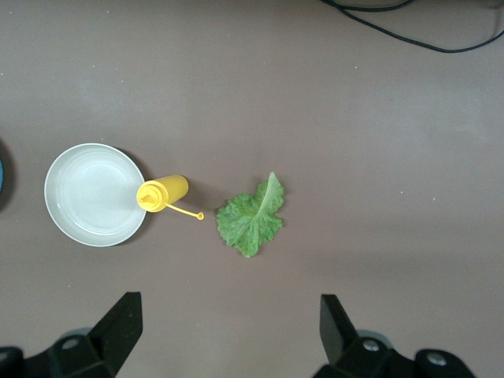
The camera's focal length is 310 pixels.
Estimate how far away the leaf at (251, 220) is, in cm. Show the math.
True size ≈ 13.9 cm
Endpoints: (224, 239), (283, 200)
Apparent size = √((283 − 224)² + (239 − 200)²) = 71 px
Distance from the camera = focal length × true size ÷ apparent size = 310 × 13.9 ÷ 71 = 60.7 cm
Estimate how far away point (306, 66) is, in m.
0.56
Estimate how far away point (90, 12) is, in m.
0.55
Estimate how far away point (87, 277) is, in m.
0.62
